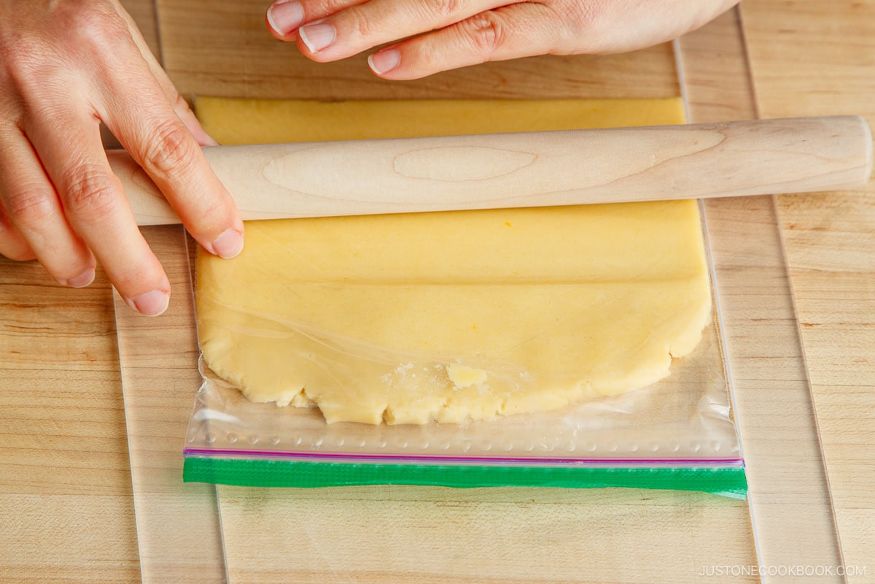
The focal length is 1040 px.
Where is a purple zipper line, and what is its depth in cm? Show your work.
Location: (440, 456)
Edge pixels: (187, 452), (742, 460)
Size in pixels = √((742 − 187)² + (460 − 452)²) = 555 px
Physical size ≈ 17.9 cm
Distance = focal length × physical size ÷ size in pixels = 1040 × 17.9 ÷ 555 = 33.5 cm
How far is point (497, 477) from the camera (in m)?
0.335
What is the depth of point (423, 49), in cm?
36.1
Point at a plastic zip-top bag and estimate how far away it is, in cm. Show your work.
Location: (460, 330)
Edge pixels: (197, 312), (718, 347)
Size in pixels = √((718 − 197)² + (347 − 312)²) = 522 px
Physical size ≈ 17.3 cm
Distance = focal length × physical size ÷ size in pixels = 1040 × 17.3 ÷ 522 = 34.5 cm
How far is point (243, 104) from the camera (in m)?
0.394
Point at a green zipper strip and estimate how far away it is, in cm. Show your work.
Location: (459, 474)
Edge pixels: (183, 469), (743, 482)
Size in pixels = √((743 − 183)² + (482 − 469)²) = 560 px
Physical size ≈ 18.0 cm
Distance = focal length × physical size ÷ size in pixels = 1040 × 18.0 ÷ 560 = 33.4 cm
